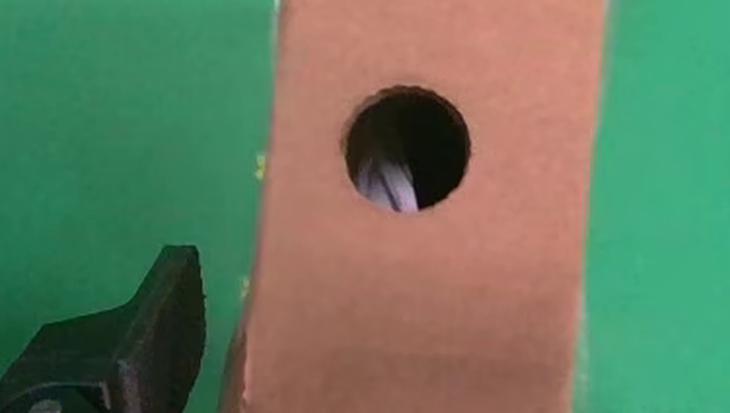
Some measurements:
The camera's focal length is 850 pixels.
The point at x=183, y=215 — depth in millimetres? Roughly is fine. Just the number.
378
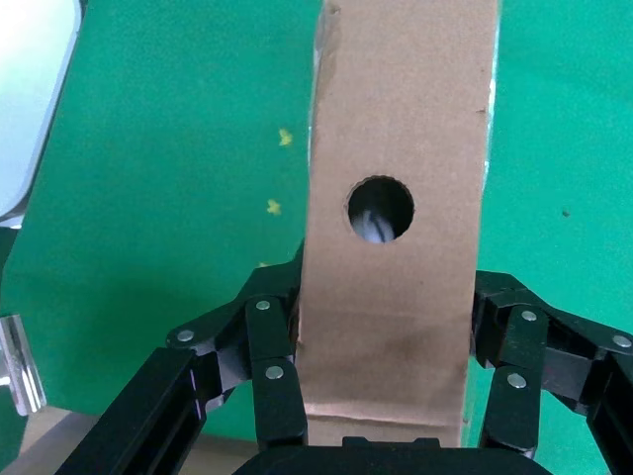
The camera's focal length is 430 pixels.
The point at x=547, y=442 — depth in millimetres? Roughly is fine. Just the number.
362
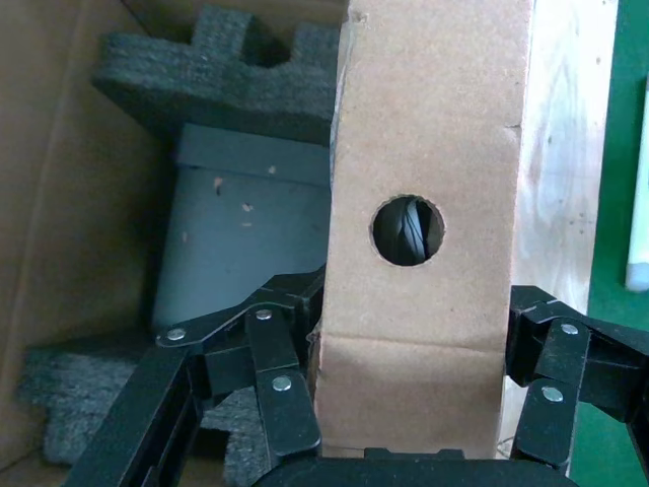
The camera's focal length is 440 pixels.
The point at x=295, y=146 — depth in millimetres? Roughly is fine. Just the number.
422
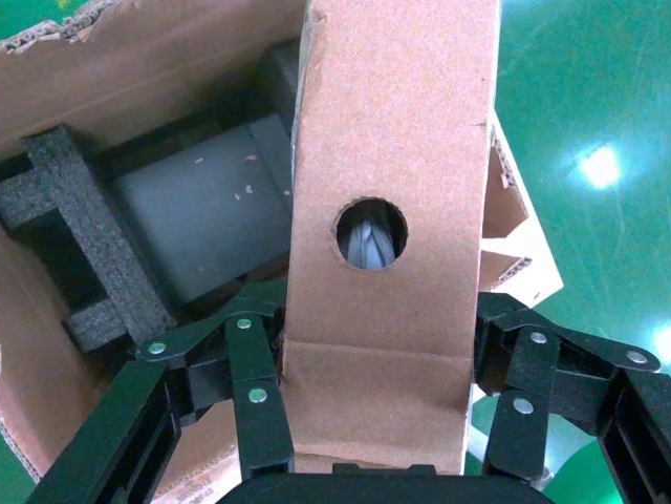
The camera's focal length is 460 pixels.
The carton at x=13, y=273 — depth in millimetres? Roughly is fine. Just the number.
395
